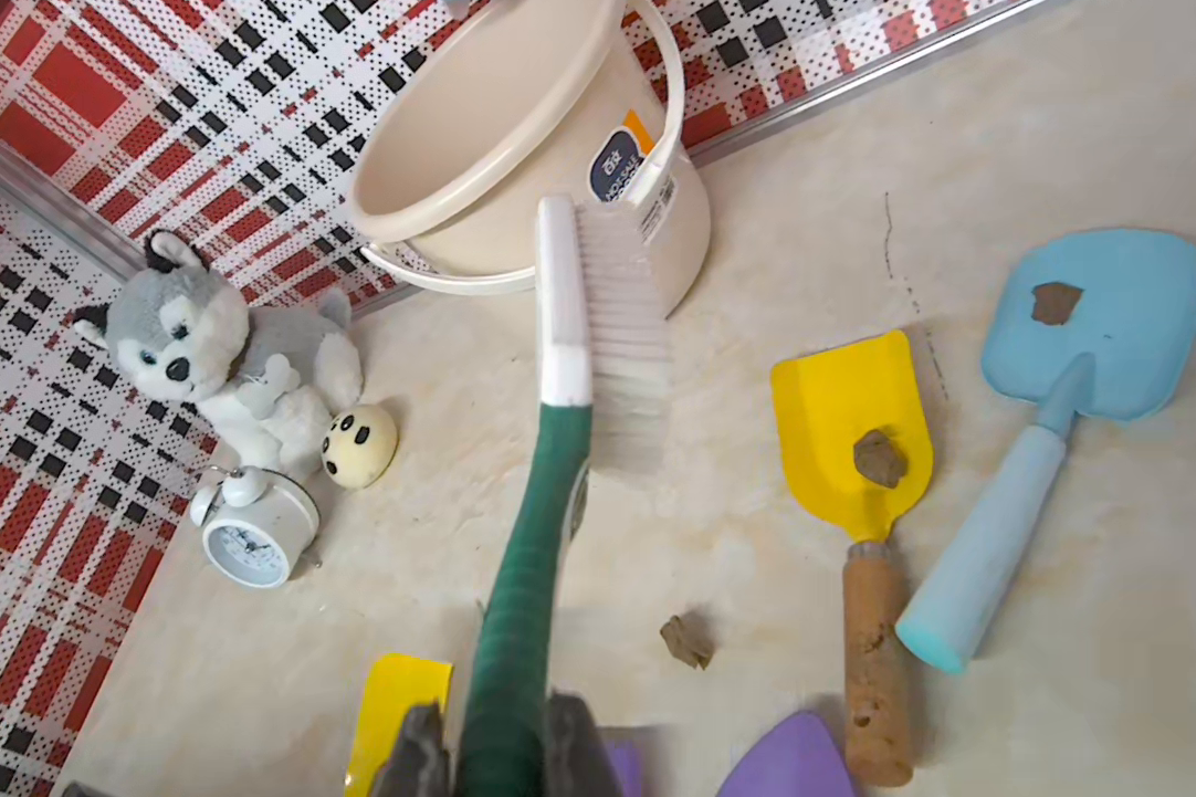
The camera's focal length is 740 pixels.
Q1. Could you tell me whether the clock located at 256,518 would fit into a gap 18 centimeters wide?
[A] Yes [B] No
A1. [A] Yes

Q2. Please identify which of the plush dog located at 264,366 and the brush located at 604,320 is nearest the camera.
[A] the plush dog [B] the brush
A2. [B] the brush

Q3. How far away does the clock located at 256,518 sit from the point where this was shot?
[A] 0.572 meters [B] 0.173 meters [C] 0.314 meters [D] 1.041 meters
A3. [A] 0.572 meters

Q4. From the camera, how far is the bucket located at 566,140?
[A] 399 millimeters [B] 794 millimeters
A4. [A] 399 millimeters

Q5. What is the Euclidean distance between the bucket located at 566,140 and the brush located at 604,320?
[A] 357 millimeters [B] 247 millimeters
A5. [B] 247 millimeters

